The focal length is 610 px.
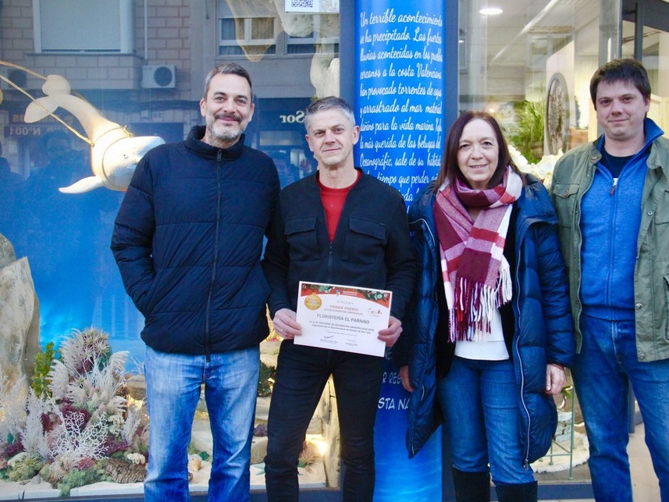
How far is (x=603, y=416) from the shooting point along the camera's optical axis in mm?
2467

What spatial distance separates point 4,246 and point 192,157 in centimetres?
175

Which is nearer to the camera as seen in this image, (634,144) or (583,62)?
(634,144)

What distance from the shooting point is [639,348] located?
7.46 ft

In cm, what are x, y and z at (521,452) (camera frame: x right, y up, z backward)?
(73, -79, -237)

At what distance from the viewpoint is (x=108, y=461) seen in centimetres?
343

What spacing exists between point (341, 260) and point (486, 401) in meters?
0.80

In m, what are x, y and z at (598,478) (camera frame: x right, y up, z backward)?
(1.10, -0.95, -2.53)

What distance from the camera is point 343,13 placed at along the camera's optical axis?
125 inches

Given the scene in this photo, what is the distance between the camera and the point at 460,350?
94.3 inches

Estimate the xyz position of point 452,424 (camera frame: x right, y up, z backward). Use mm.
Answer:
(484, -711, -2499)

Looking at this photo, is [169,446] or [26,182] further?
[26,182]

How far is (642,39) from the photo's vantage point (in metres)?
4.40

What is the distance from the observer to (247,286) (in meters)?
2.48

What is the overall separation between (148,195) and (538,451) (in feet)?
6.03

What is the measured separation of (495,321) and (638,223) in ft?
2.16

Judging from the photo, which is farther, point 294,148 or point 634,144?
point 294,148

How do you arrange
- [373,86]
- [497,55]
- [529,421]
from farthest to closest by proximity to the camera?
[497,55] → [373,86] → [529,421]

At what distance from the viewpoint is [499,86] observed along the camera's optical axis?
3.72 m

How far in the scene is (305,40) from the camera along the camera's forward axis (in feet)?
11.6

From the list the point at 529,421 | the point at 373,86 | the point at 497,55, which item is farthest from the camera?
the point at 497,55

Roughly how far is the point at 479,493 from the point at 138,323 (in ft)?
6.96

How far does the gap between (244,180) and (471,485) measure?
1554 mm
